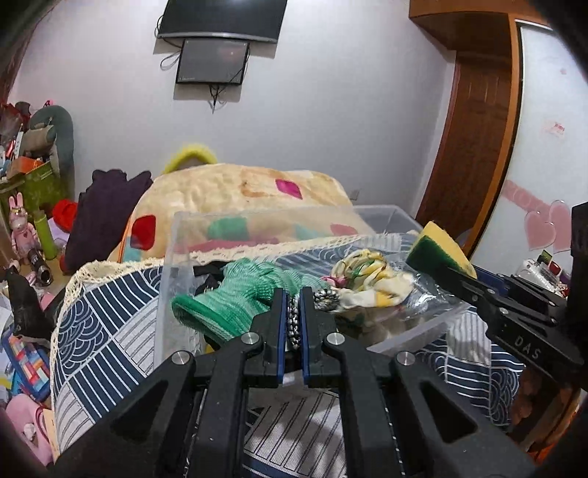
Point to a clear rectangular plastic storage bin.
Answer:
(167,279)

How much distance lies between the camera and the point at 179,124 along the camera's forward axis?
1.111 m

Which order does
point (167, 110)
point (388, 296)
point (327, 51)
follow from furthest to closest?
point (327, 51), point (167, 110), point (388, 296)

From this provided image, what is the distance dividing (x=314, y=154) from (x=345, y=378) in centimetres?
162.0

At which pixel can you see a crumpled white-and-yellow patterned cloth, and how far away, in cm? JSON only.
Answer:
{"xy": [371, 279], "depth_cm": 14.3}

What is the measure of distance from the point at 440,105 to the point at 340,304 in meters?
2.484

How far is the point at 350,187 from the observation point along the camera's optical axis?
181.4 cm

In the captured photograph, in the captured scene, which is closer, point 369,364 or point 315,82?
point 369,364

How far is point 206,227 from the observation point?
20.2 cm

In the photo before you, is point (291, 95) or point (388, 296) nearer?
point (388, 296)

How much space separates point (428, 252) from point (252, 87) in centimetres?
140.8

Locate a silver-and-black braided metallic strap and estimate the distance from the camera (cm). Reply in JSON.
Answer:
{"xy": [292, 320], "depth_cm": 10.3}

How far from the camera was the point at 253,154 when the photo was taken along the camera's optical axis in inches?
54.95

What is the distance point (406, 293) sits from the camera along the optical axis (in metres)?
0.126

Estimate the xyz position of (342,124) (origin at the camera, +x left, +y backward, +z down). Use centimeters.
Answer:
(-35.2, -147.5, -82.5)

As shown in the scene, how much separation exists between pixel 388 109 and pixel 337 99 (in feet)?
1.618

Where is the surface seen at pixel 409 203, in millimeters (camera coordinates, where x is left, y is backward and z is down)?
(-1246, -2195, -370)

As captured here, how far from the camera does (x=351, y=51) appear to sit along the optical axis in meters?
1.154

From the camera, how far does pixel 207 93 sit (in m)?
1.072

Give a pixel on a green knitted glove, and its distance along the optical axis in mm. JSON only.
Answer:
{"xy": [235, 294], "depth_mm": 114}

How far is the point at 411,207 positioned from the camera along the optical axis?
7.330 feet
